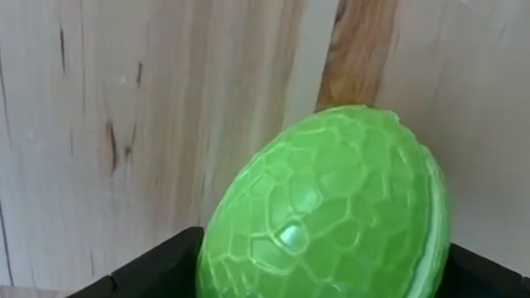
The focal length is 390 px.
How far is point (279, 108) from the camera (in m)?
0.10
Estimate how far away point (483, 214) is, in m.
0.12
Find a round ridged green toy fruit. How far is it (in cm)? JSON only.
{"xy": [325, 249], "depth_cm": 7.0}
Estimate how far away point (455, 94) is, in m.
0.10
